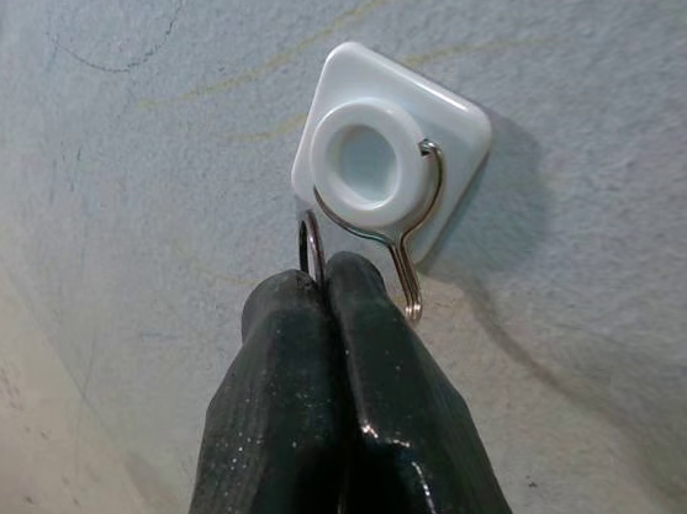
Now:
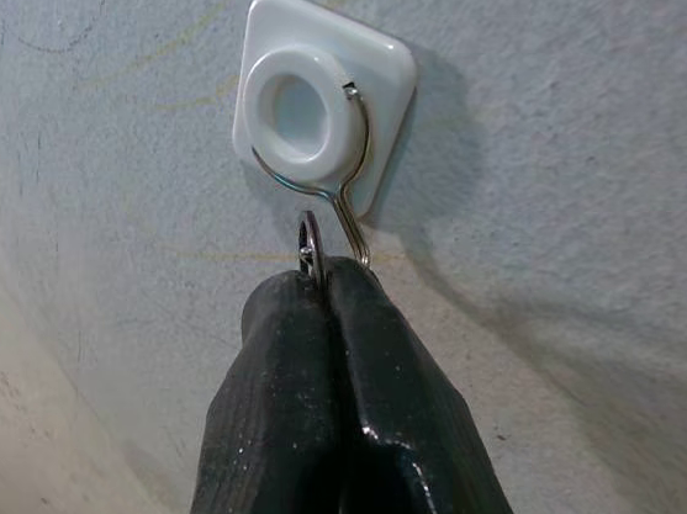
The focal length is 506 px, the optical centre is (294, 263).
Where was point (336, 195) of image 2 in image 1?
[394, 242]
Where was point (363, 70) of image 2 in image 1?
[438, 130]
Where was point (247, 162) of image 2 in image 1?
[302, 198]
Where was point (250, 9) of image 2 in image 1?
[327, 59]
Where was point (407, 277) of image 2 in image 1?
[455, 325]
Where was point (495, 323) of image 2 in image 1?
[540, 377]
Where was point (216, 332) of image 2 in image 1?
hidden
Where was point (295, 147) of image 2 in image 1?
[359, 193]
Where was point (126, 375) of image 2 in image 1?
[140, 386]
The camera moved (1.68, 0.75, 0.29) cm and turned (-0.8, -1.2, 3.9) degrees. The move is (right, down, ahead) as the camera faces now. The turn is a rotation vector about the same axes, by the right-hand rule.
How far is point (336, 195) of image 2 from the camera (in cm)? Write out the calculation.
Match in image 1: (394, 242)
Lens distortion: small
Without the rotation = (394, 242) rotated by (0.8, 1.2, -3.9) degrees = (403, 228)
Shift in x = 403 - 336 = 67 px
Pixels from centre = 403 - 294 = 109 px
Depth = (focal length × move right - pixels from centre × move ahead) / shift = (506 × 1.68 - 109 × 0.29) / 67 = (850.08 - 31.61) / 67 = 818.47 / 67 = 12.2 cm
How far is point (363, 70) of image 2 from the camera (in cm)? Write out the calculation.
Match in image 1: (438, 130)
Lens distortion: small
Without the rotation = (438, 130) rotated by (0.8, 1.2, -3.9) degrees = (440, 112)
Shift in x = 440 - 363 = 77 px
Pixels from centre = 440 - 294 = 146 px
Depth = (focal length × move right - pixels from centre × move ahead) / shift = (506 × 1.68 - 146 × 0.29) / 77 = (850.08 - 42.34) / 77 = 807.74 / 77 = 10.5 cm
